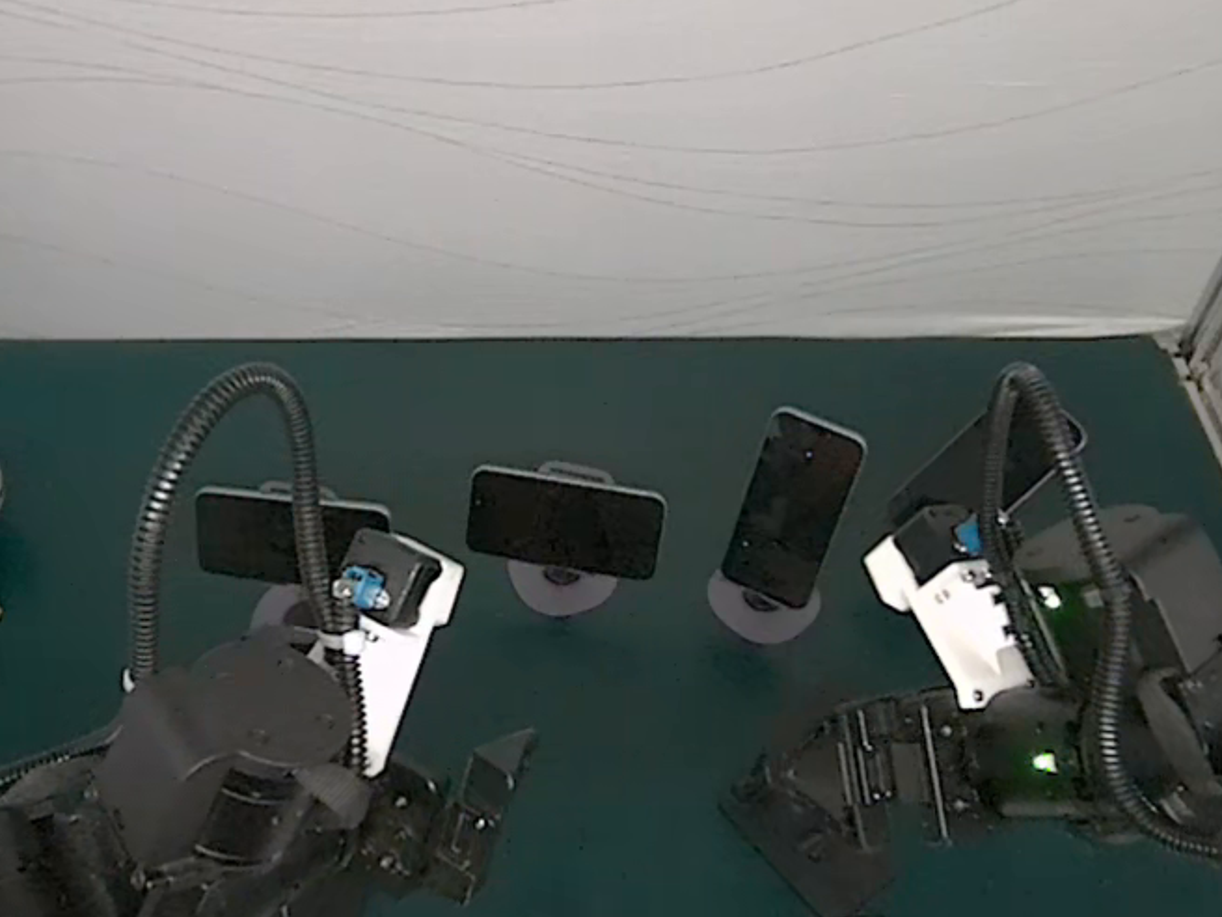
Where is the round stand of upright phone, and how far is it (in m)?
(742, 610), 1.062 m
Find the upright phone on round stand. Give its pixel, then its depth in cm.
(801, 485), 96.1 cm
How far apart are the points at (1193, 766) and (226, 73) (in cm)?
82.8
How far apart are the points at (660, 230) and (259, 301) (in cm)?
37.1
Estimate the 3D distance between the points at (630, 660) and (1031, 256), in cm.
52.2
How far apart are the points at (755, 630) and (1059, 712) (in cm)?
48.2
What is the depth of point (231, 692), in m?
0.455
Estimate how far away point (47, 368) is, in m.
1.246
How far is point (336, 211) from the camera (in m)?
1.154
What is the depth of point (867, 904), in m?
0.909
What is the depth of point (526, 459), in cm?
101.6
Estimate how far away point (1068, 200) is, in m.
1.165
